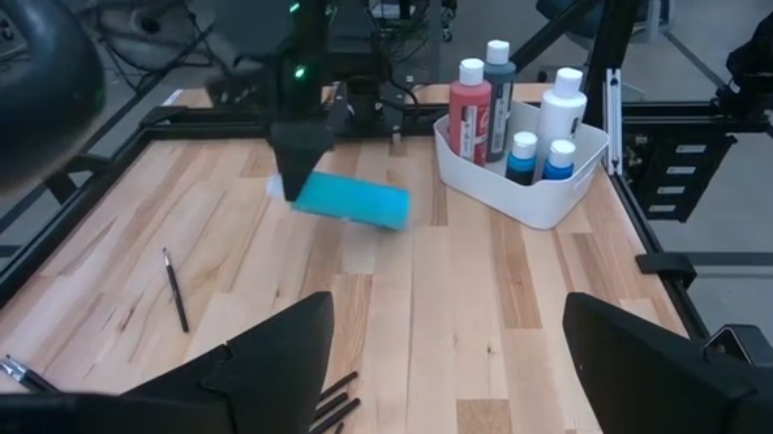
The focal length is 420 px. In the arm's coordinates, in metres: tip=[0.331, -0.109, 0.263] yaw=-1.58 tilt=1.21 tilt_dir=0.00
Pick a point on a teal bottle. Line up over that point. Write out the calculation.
Teal bottle: at (348, 202)
Where the gripper would land: below the image
Gap right in the image ≈ -0.095 m
Gap up in the image ≈ 0.307 m
Image right, in the arm's axes = (cos(yaw), sin(yaw)) = (cos(-1.58), sin(-1.58)) = (-0.009, -1.000)
Image up, in the arm's axes = (-sin(yaw), cos(yaw)) = (1.000, -0.009)
Move = gap right * image right + gap up * image up = -0.095 * (-0.009, -1.000) + 0.307 * (1.000, -0.009) = (0.308, 0.092) m
Target = tip + move = (0.331, -0.109) + (0.308, 0.092) = (0.639, -0.017) m
Length of the move = sqrt(0.308^2 + 0.092^2) = 0.321 m
Already lined up (within 0.02 m)? 0.321 >= 0.02, so no
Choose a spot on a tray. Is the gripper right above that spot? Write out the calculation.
Tray: at (529, 196)
Where the gripper would land: below the image
Gap right in the image ≈ 0.112 m
Gap up in the image ≈ 0.338 m
Image right, in the arm's axes = (cos(yaw), sin(yaw)) = (cos(-1.58), sin(-1.58)) = (-0.009, -1.000)
Image up, in the arm's axes = (-sin(yaw), cos(yaw)) = (1.000, -0.009)
Move = gap right * image right + gap up * image up = 0.112 * (-0.009, -1.000) + 0.338 * (1.000, -0.009) = (0.337, -0.115) m
Target = tip + move = (0.331, -0.109) + (0.337, -0.115) = (0.668, -0.224) m
Length of the move = sqrt(0.337^2 + (-0.115)^2) = 0.356 m
Lined up (within 0.02 m)? 0.356 >= 0.02, so no
